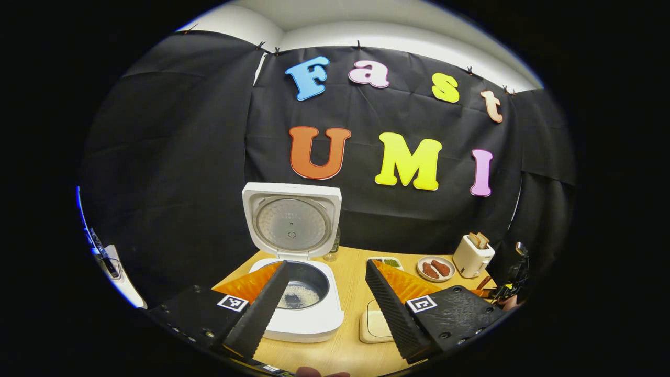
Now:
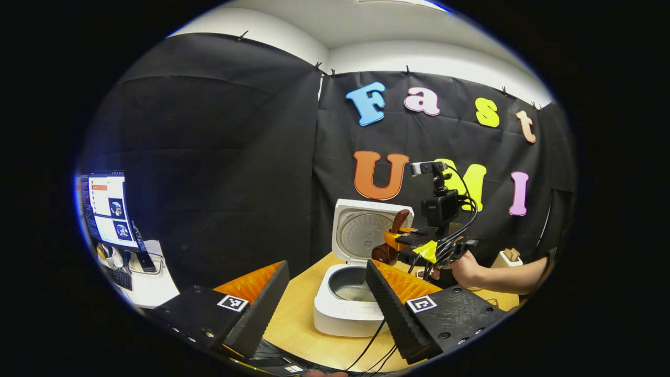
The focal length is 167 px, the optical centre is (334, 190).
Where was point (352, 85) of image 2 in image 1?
[294, 61]
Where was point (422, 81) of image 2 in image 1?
[373, 55]
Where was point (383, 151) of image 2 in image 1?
[322, 126]
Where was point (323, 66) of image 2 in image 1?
[267, 45]
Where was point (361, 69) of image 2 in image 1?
[308, 45]
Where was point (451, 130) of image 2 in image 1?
[401, 103]
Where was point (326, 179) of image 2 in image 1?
[261, 160]
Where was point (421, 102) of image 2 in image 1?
[368, 75]
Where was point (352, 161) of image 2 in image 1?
[288, 138]
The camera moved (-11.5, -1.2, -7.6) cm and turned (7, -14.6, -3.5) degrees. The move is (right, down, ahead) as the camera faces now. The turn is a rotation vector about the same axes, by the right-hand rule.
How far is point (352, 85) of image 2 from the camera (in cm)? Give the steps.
Match in image 1: (294, 61)
Lens distortion: too large to triangulate
Estimated depth: about 91.8 cm
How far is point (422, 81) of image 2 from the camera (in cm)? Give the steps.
Match in image 1: (373, 55)
Lens distortion: too large to triangulate
Estimated depth: about 72.3 cm
